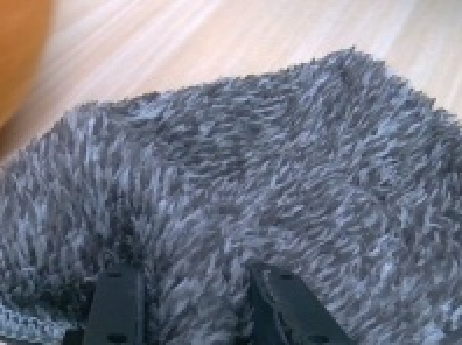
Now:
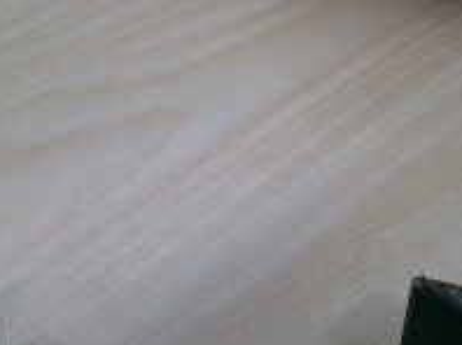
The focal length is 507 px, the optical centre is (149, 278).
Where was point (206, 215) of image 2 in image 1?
out of view
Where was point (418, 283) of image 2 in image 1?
on the gripper
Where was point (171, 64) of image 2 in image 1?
out of view
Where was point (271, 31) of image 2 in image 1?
out of view
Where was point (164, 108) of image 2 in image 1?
out of view
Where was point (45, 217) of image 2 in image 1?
out of view
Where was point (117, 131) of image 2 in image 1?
out of view
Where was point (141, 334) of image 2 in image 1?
out of view
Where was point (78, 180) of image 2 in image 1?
out of view
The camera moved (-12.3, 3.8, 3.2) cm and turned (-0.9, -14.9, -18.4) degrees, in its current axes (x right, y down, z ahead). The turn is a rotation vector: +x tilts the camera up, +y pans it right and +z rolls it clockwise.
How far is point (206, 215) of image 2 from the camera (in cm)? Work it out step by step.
Match in image 1: out of view, so can't triangulate
Depth by eye ≈ 12.1 cm
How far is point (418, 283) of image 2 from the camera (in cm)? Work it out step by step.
Match in image 1: it moves with the camera, so can't triangulate
Depth by eye ≈ 8.4 cm
